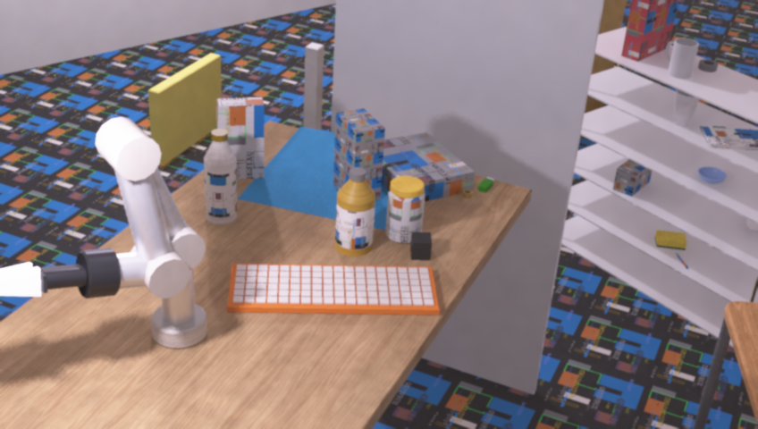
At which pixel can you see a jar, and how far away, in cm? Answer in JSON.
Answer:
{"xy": [405, 208], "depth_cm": 191.5}

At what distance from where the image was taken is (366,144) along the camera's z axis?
2.014 metres

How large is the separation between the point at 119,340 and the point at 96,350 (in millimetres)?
42

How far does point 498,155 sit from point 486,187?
44.8 cm

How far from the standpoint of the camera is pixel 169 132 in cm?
383.3

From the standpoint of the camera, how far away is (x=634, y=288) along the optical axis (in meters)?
3.344

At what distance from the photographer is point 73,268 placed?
1483 millimetres

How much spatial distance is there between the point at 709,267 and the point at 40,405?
7.433 ft

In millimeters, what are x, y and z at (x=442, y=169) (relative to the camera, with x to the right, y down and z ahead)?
(131, -92, 2129)

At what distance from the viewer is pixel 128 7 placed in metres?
4.718

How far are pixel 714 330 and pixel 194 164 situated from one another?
193.2 centimetres

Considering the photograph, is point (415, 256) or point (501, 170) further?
point (501, 170)

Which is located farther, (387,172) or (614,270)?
(614,270)

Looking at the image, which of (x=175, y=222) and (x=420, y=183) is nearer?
(x=175, y=222)

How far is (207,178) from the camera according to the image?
1943 mm

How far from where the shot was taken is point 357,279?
1.823 metres

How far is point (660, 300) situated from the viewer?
10.771ft

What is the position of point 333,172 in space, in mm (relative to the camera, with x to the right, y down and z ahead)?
(-92, -87, 2127)

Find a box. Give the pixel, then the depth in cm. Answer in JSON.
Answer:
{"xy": [358, 147], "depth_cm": 201.0}
